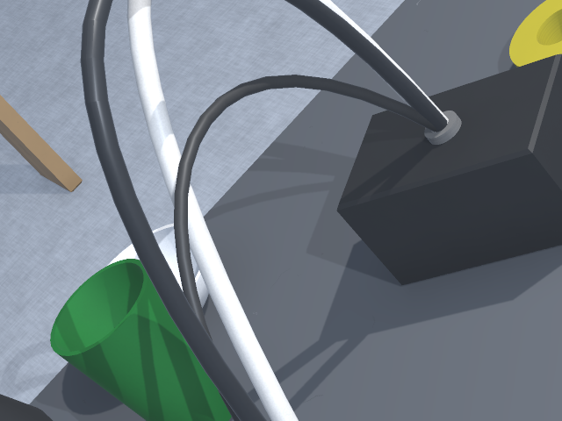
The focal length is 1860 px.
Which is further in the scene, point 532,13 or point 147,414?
point 532,13

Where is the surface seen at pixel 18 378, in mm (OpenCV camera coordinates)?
(-421, 269, 2980)

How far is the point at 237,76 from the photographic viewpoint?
324.4cm

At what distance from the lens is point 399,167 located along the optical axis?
0.977 m

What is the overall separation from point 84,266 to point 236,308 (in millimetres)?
2299

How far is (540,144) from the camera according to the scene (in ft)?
3.023

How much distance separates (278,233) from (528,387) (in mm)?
282

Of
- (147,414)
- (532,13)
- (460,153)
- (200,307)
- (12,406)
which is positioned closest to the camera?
(200,307)

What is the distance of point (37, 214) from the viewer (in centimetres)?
336.1

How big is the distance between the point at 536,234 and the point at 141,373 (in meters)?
0.224

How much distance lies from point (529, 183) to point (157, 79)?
209mm

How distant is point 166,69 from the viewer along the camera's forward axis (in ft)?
11.314

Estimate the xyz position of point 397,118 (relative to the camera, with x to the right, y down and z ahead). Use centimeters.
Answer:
(6.3, -5.0, 101.3)

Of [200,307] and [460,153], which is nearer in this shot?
[200,307]

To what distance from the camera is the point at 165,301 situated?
2.419ft

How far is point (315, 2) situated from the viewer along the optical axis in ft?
2.865

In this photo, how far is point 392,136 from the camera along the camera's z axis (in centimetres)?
100.3
